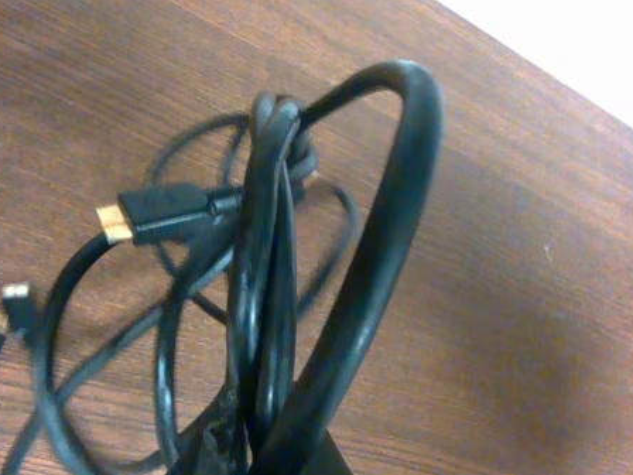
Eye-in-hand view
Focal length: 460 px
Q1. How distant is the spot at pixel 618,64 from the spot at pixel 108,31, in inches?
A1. The distance is about 18.2 inches.

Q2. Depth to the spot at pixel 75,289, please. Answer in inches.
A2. 9.2 inches from the camera.

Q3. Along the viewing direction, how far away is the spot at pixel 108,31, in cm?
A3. It's about 27.5 centimetres away.

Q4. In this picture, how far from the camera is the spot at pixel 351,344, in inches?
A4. About 2.4 inches.

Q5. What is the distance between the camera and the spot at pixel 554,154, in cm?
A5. 46.0 centimetres.

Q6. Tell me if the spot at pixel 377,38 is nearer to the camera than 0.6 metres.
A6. Yes

